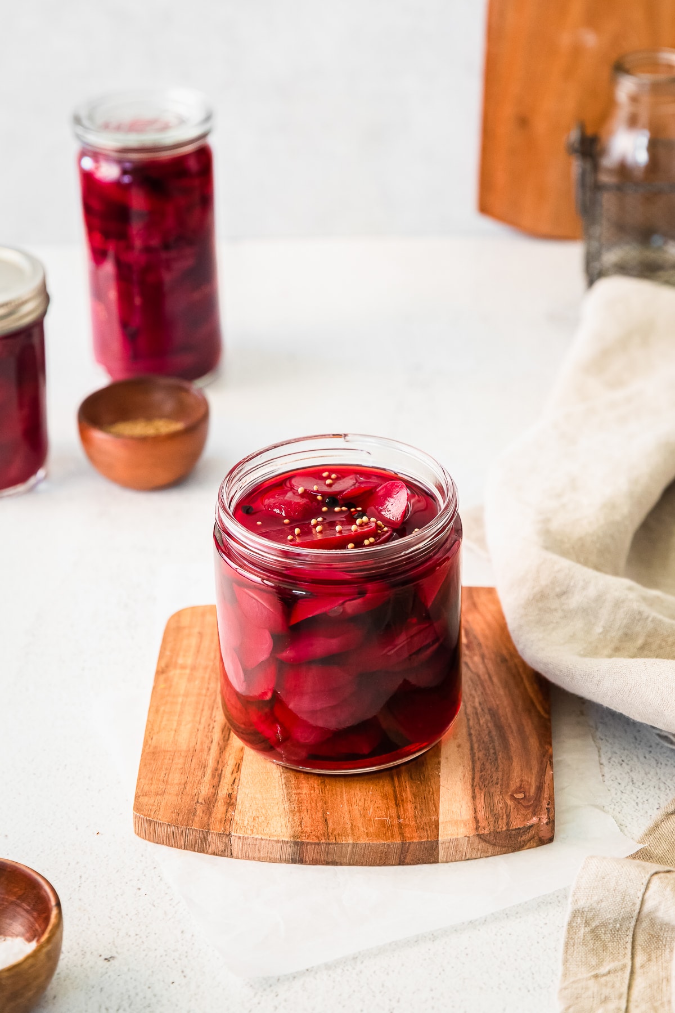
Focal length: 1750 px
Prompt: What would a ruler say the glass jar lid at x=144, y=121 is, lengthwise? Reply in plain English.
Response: The length of the glass jar lid at x=144, y=121 is about 0.07 m.

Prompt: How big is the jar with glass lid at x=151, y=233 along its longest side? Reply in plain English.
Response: The longest measurement of the jar with glass lid at x=151, y=233 is around 0.14 m.

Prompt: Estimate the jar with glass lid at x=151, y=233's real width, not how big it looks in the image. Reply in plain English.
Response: A grasp on the jar with glass lid at x=151, y=233 requires a jaw opening of about 0.06 m.

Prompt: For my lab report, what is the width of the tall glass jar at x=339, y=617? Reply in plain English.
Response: The tall glass jar at x=339, y=617 has a width of 0.08 m.

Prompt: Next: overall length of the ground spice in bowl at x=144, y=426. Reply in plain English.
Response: The length of the ground spice in bowl at x=144, y=426 is about 0.04 m.

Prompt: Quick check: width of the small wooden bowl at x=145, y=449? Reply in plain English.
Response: A gripper closing on the small wooden bowl at x=145, y=449 needs an opening of about 0.06 m.

